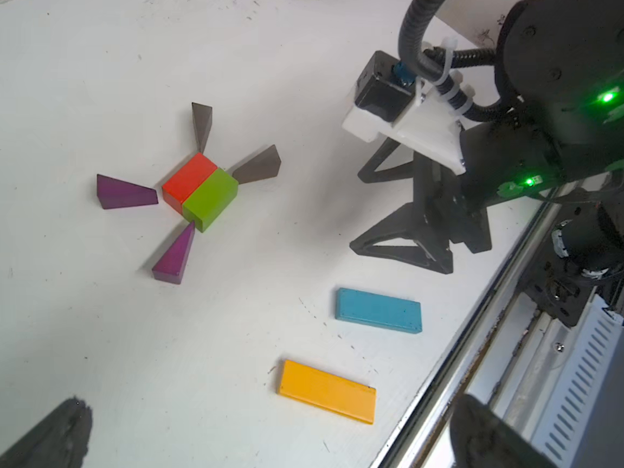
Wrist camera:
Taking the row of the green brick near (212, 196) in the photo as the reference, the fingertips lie below it.
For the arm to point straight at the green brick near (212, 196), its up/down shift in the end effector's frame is 0.079 m down.
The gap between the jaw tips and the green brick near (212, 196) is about 0.311 m.
